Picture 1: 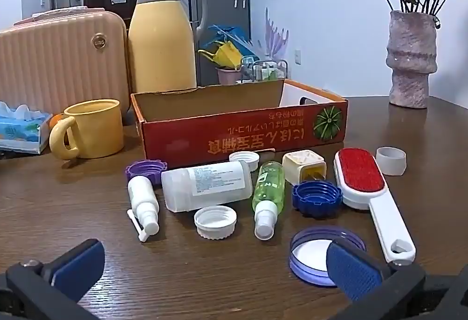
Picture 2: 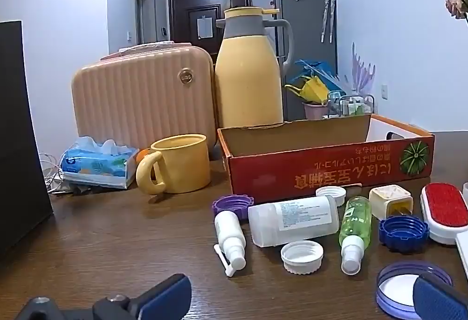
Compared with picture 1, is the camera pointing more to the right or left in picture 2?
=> left
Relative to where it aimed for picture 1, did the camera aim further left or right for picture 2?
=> left
